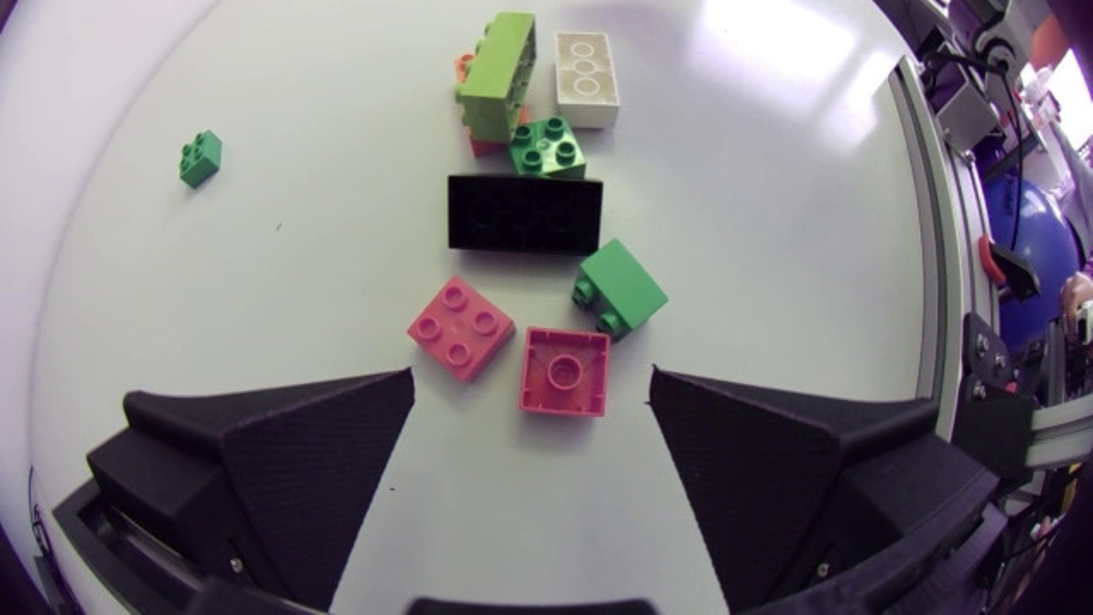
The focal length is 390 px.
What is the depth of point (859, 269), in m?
0.168
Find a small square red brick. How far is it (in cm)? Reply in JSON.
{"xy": [564, 371], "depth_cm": 14.4}
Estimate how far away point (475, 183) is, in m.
0.155
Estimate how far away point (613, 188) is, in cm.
18.7
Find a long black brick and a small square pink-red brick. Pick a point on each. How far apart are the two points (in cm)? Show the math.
Long black brick: pixel (523, 216), depth ≈ 15.9 cm
Small square pink-red brick: pixel (460, 328), depth ≈ 15.0 cm
Gap across the image ≈ 5.2 cm
Depth gap = 15.9 - 15.0 = 0.9 cm
Distance = √(gap across the image² + depth gap²) = √(5.2² + 0.9²) = 5.3 cm
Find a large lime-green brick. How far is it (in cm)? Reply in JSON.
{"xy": [496, 69], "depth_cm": 14.6}
